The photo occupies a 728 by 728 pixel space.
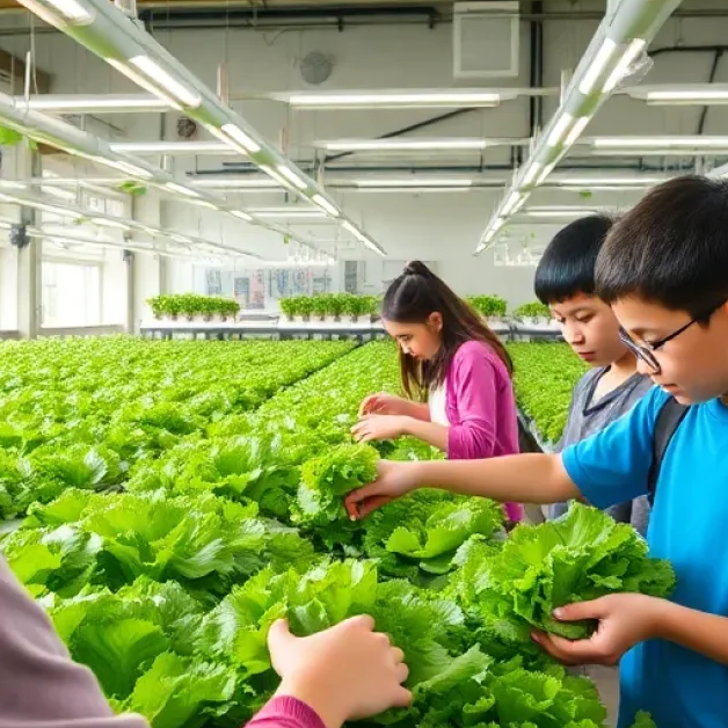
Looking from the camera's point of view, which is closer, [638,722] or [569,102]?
[638,722]

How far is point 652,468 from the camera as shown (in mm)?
2228

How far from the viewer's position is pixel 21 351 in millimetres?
12120

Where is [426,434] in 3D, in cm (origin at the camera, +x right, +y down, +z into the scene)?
(22, 26, 334)

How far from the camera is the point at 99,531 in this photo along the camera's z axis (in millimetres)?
2212

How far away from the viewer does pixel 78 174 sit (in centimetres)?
2127

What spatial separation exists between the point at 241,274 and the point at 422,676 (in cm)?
2658

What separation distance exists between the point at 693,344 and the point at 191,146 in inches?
364

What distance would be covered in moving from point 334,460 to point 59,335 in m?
21.5

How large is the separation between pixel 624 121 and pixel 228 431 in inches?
715

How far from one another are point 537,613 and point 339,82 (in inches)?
685

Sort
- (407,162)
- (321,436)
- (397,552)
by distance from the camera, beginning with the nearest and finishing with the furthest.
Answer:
(397,552) → (321,436) → (407,162)

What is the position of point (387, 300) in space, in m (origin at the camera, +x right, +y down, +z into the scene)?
(0.10, -0.27, 3.99)

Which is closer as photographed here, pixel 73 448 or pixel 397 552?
pixel 397 552

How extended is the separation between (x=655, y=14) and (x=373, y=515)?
3.43 m

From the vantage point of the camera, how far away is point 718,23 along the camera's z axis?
1800cm

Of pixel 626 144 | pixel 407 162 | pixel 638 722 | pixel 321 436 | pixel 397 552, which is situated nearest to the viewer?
pixel 638 722

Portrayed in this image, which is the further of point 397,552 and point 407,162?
point 407,162

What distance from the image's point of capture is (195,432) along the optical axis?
208 inches

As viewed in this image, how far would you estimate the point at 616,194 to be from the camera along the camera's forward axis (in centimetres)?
2033

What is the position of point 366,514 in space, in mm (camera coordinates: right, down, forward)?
(7, 442, 2673)

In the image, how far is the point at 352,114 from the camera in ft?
67.7

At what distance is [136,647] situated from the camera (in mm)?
1453
